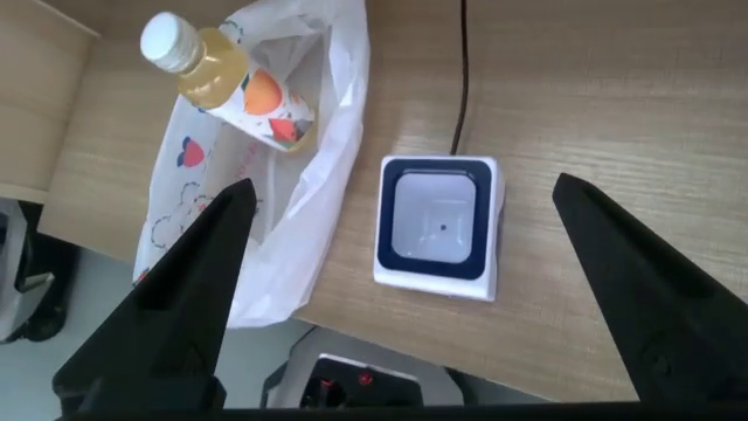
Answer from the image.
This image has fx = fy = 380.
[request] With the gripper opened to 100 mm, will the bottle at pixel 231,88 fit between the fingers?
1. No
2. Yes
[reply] 2
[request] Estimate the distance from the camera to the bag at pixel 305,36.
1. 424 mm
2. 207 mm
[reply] 1
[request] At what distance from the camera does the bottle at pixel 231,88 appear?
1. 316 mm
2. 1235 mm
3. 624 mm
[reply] 1
